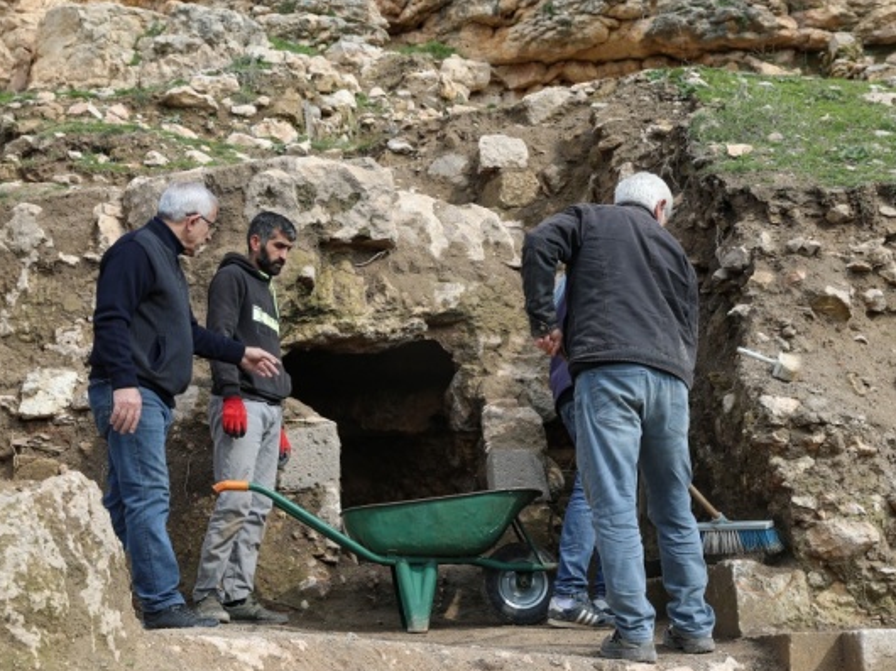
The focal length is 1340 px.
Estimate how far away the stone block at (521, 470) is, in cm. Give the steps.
Edges: (486, 474), (547, 474)
Actual size ≈ 31.1 cm
Apparent size = 547 − 486 = 61 px
Distance = focal length × actual size ÷ apparent size = 1340 × 31.1 ÷ 61 = 683.2 cm
